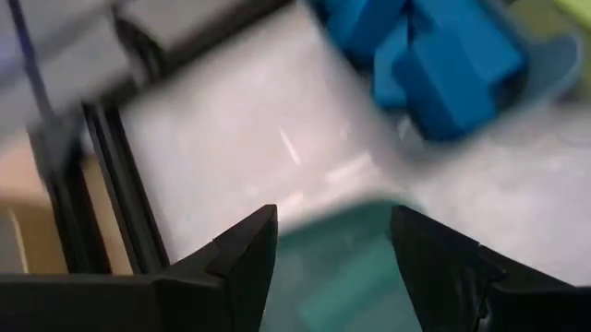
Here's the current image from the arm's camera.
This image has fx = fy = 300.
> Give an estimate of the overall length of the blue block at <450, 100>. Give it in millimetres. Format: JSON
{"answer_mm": 64}
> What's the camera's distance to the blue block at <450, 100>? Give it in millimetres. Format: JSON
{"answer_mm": 178}
